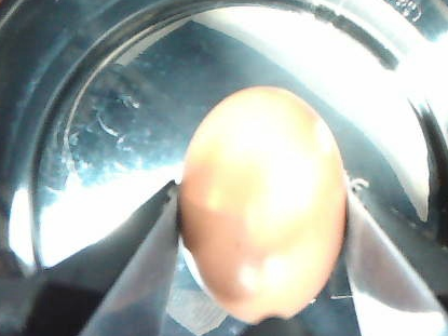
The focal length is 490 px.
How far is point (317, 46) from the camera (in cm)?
16.6
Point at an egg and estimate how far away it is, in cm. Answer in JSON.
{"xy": [263, 193], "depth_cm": 10.9}
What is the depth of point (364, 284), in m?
0.119
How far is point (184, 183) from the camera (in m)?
0.120
